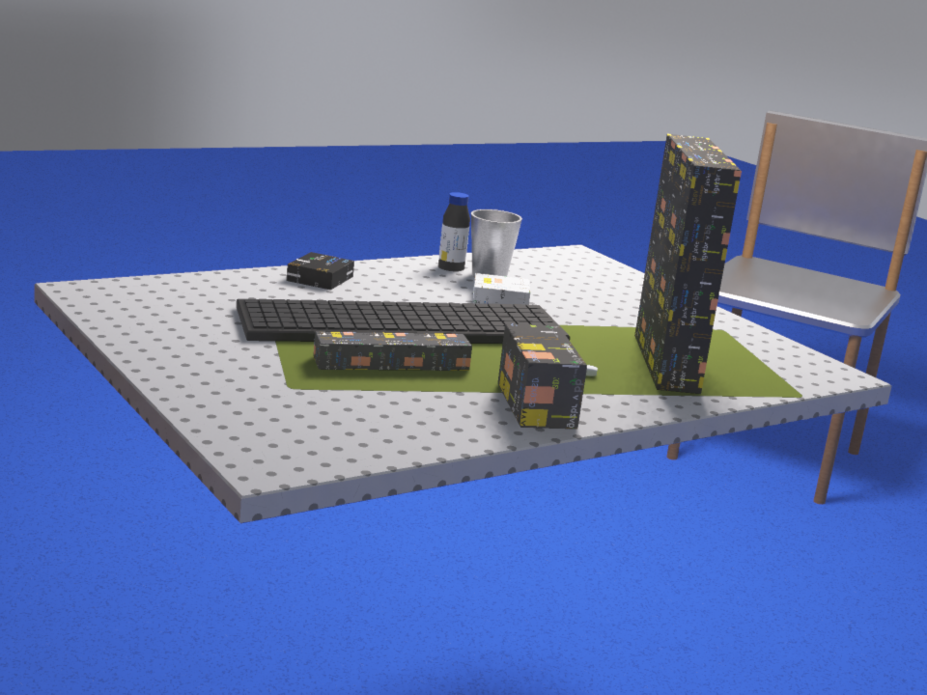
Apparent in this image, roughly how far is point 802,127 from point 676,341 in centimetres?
191.2

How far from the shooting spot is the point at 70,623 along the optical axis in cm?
233.5

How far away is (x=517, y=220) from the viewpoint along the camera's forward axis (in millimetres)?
2019

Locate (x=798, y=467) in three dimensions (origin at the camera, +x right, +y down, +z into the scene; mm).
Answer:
(861, 309, 3358)

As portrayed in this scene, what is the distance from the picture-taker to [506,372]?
155.4 centimetres

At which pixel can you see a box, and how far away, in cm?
(391, 351), 159.5 cm

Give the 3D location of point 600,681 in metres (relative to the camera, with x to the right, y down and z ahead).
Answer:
(0.245, 0.599, 2.344)

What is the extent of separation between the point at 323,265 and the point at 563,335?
0.486 m

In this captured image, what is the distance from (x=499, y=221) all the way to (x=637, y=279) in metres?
0.252

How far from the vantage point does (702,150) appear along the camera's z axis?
1648mm

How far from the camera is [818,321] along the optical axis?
3.043 meters

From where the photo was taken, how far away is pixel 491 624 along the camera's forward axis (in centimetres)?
248.5

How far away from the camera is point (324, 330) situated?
1672 mm

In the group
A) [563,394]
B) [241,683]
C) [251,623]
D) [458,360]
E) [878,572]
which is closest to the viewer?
[563,394]

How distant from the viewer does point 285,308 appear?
172.9 cm

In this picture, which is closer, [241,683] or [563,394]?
[563,394]

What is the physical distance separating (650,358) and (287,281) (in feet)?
1.804

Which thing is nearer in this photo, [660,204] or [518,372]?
[518,372]
